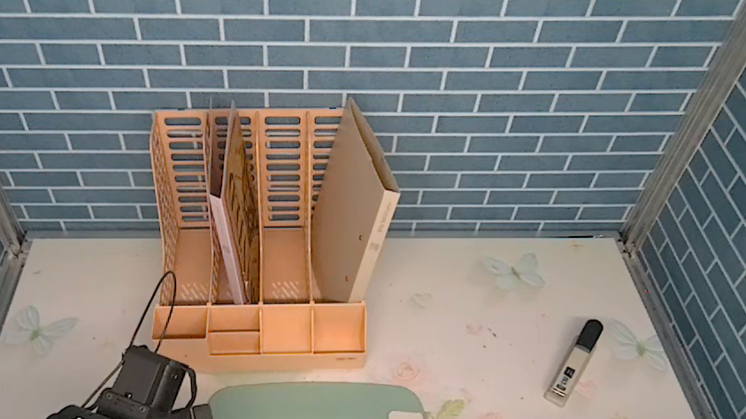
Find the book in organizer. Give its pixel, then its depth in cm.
(233, 213), 91.1 cm
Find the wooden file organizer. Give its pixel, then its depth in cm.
(237, 244), 95.2 cm
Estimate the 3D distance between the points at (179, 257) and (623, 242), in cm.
85.3
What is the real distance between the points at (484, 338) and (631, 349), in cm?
24.1
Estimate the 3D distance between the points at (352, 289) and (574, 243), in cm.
50.7
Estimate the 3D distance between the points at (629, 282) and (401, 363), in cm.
47.0
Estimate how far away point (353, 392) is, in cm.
102.3
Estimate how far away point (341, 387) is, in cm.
102.3
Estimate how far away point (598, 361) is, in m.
1.065
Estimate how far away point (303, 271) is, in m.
1.212
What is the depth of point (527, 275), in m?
1.186
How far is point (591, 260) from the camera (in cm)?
121.9
